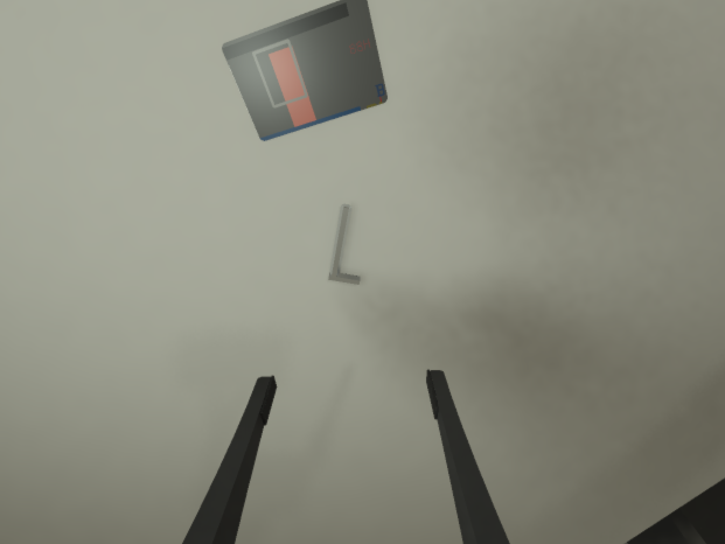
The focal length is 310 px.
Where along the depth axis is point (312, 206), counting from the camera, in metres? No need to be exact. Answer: Approximately 0.23 metres.
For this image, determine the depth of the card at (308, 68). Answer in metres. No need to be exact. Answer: Approximately 0.18 metres.
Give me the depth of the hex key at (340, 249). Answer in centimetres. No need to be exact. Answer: Approximately 24 centimetres.
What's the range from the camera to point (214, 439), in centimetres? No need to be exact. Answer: Approximately 38 centimetres.
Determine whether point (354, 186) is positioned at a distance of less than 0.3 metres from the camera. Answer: Yep.
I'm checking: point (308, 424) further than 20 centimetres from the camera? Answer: Yep.
